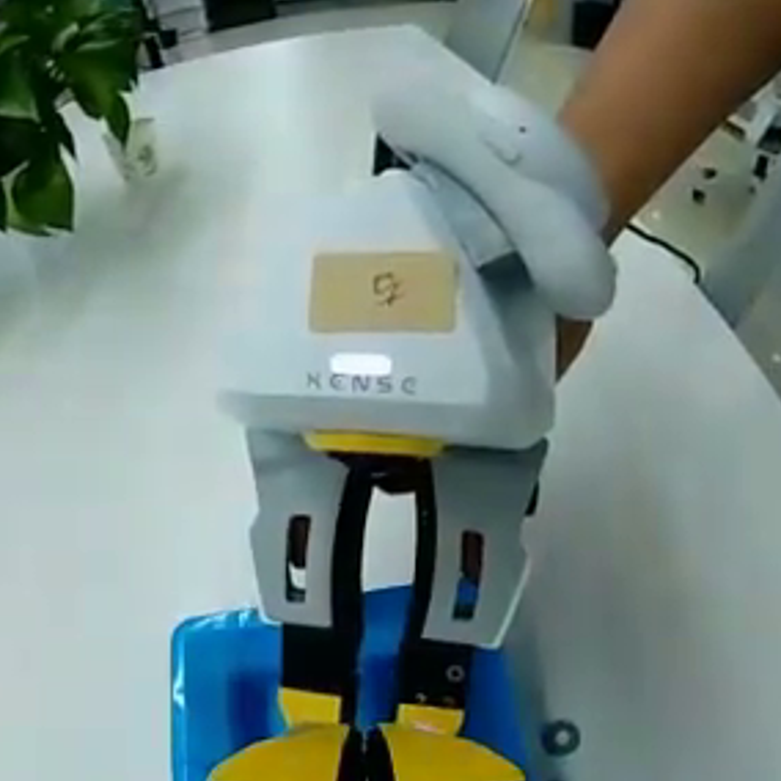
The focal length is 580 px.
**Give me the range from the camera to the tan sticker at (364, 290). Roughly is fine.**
4 inches

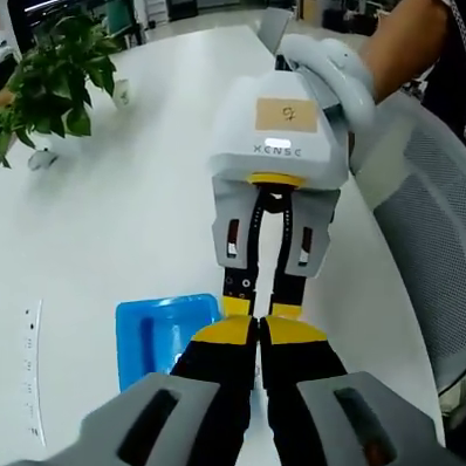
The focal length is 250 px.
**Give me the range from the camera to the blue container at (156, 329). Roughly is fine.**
10 inches

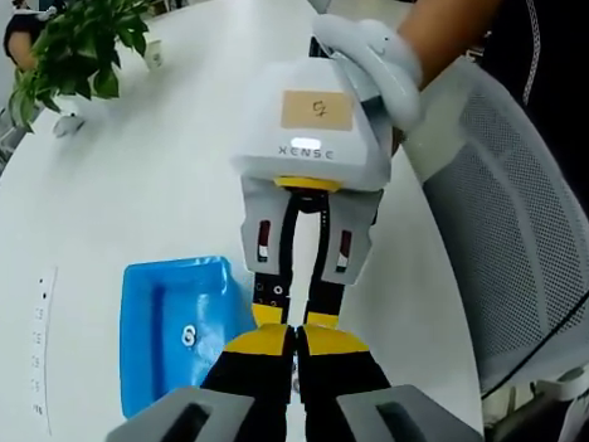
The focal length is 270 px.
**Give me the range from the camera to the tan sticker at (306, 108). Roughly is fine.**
4 inches

